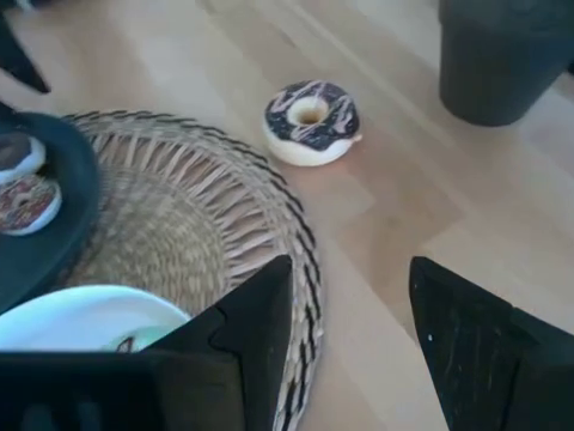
Input: Give me the depth of the chocolate-and-cream donut at pixel (310,120).
Output: 0.320 m
Input: What depth would a depth sensor at the camera report for pixel (331,98)?
Output: 0.319 m
Input: Would pixel (159,301) be more than 0.2 m from the camera in this shot? (Y/N)
Output: Y
Input: is pixel (55,229) nearer to camera compared to pixel (443,275)
(Y/N)
Output: N
